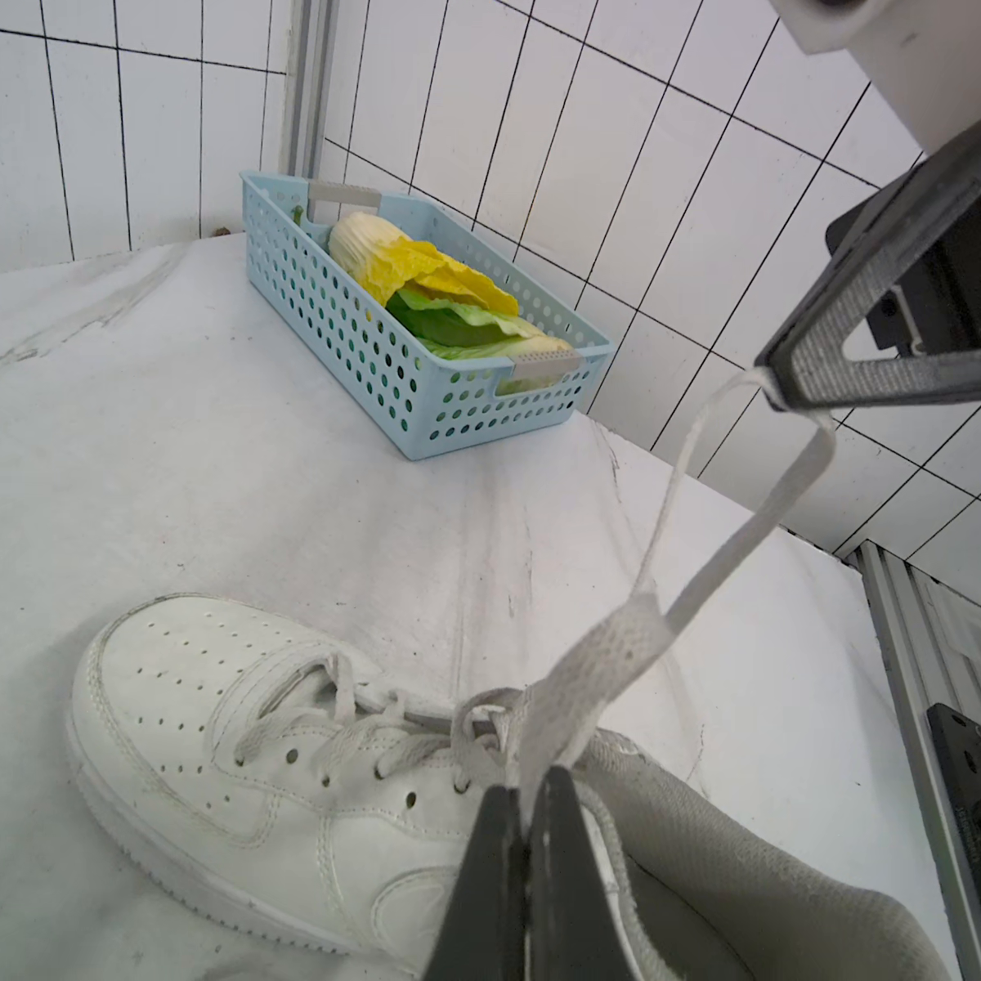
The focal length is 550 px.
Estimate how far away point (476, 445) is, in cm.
42.8
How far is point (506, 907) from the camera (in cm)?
6.6
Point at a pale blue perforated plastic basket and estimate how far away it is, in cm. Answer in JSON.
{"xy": [433, 403], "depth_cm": 36.0}
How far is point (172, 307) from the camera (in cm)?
41.2
